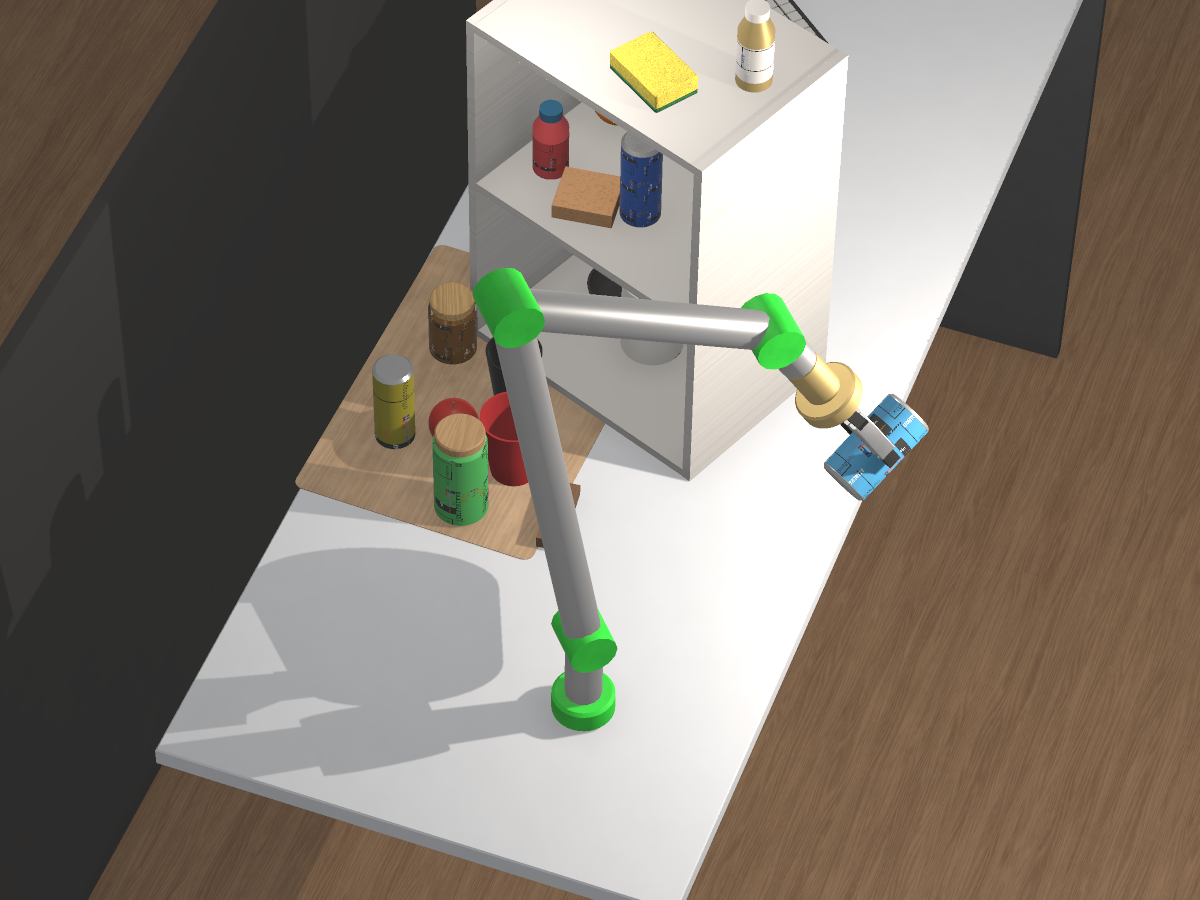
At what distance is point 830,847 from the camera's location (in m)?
6.491

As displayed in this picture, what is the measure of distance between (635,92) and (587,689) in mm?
733

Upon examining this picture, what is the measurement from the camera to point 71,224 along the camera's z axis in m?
7.304

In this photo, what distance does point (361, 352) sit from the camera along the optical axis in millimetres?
6977

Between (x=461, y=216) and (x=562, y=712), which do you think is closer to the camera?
(x=562, y=712)

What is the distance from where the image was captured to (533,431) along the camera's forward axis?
199.10 inches

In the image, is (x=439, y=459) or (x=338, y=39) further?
(x=338, y=39)

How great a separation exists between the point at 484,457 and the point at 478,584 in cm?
16.3

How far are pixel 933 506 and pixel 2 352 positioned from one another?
6.226 feet

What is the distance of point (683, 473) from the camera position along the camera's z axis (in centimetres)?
576.4

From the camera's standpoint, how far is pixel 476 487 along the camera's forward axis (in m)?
5.657

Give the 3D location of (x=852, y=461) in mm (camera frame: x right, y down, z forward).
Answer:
(303, 14, 5331)

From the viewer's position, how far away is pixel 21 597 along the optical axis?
579.5cm

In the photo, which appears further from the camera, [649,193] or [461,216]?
[461,216]

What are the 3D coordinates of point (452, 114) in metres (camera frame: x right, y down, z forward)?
(-0.236, -0.536, 7.097)

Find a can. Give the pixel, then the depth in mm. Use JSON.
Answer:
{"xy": [393, 401], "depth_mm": 5719}

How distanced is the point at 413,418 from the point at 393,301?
4.318ft

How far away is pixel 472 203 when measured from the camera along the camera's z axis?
574.2 cm
